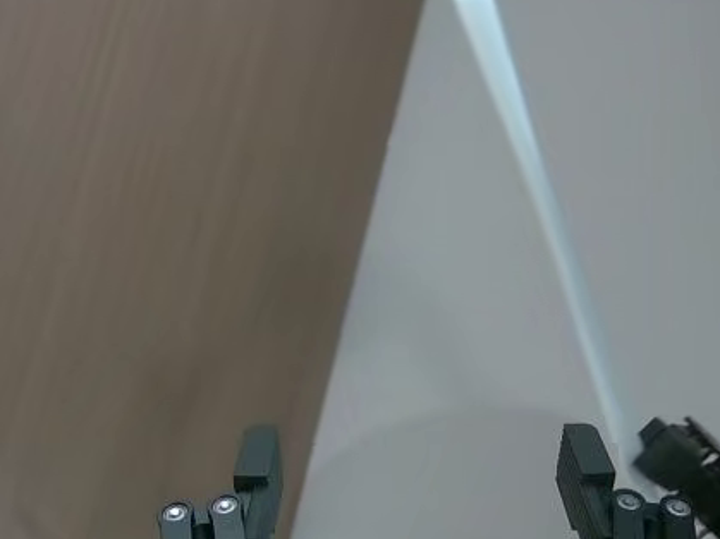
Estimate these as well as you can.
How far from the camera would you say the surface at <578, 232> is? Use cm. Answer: About 76.5 centimeters.
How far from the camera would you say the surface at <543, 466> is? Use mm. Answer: About 743 millimeters from the camera.
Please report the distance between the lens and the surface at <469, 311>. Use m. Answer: The camera is 0.799 meters from the surface at <469, 311>.
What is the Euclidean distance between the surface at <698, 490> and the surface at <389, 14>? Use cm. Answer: Estimated: 69.2 centimeters.
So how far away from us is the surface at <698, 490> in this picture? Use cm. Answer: 24.6 centimeters.
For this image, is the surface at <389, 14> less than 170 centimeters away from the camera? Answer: yes
